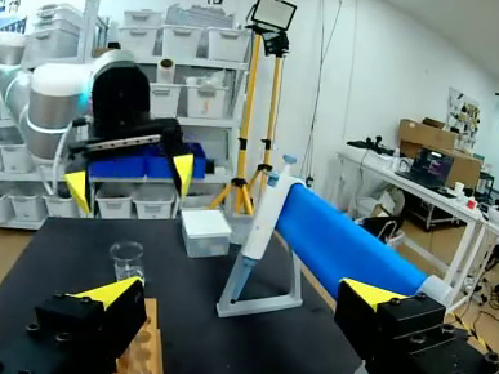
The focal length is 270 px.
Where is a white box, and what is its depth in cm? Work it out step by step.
Position in the image: (208, 231)
Endpoints: (182, 233), (231, 233)
Apparent span = 231 − 182 = 49 px
Real span ≈ 11.3 cm
Distance from the camera = focal length × real span / apparent span = 270 × 11.3 / 49 = 62.3 cm
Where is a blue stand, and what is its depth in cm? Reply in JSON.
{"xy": [347, 248], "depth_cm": 23.1}
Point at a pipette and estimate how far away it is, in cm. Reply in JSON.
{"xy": [262, 223], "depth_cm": 34.8}
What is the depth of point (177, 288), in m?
0.510
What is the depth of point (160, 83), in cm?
160.0
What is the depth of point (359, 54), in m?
2.504
